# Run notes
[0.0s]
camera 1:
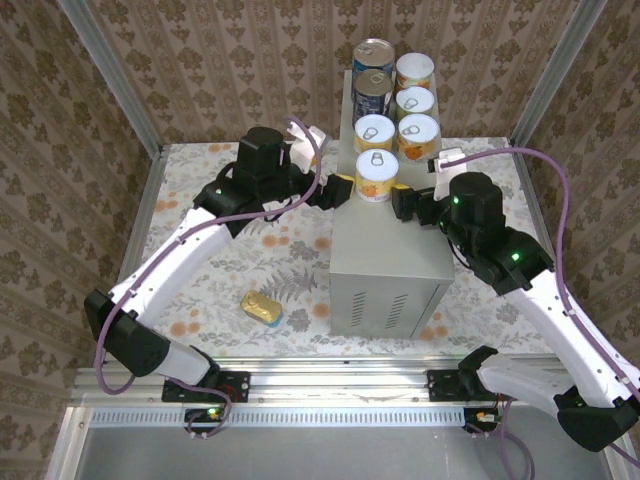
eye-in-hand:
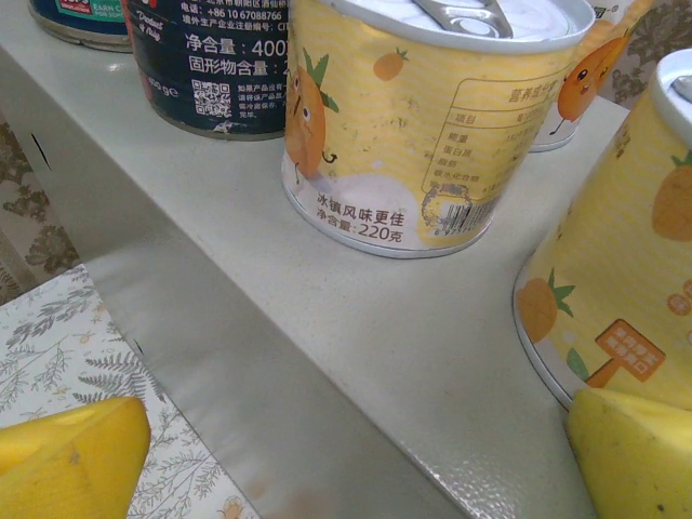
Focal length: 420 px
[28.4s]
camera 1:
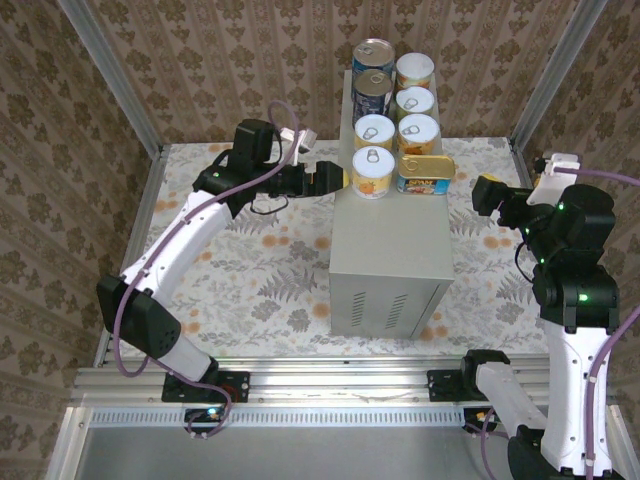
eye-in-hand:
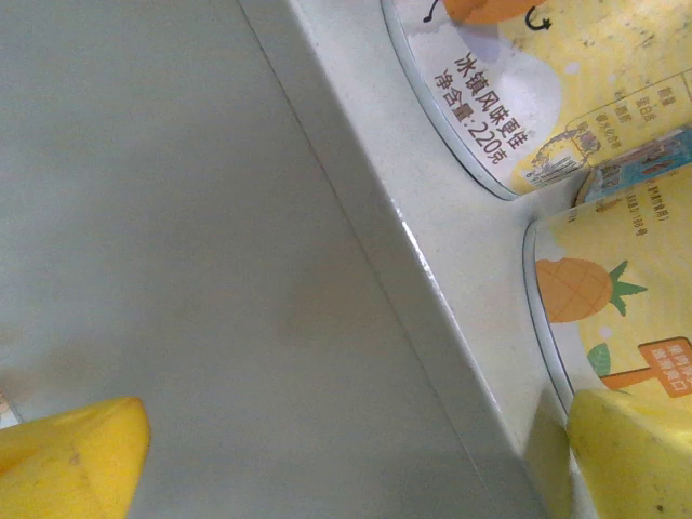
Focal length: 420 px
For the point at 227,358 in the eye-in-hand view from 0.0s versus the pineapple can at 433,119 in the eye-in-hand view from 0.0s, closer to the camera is the pineapple can at 433,119 in the eye-in-hand view from 0.0s.
